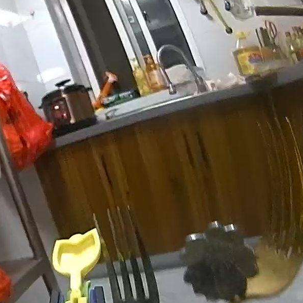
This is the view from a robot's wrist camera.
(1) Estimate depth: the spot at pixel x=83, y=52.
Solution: 7.0 feet.
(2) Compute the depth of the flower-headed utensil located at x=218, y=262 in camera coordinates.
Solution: 0.3 feet.
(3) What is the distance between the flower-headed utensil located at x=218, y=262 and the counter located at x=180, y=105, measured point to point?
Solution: 4.3 feet.
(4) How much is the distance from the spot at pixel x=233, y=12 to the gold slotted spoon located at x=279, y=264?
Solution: 6.6 feet.
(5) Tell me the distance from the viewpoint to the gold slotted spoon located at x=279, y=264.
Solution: 0.3 feet.
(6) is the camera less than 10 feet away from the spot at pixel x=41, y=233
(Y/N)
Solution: Y.
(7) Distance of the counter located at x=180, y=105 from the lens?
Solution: 4.6 feet.
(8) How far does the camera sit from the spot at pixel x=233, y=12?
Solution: 5.9 feet.
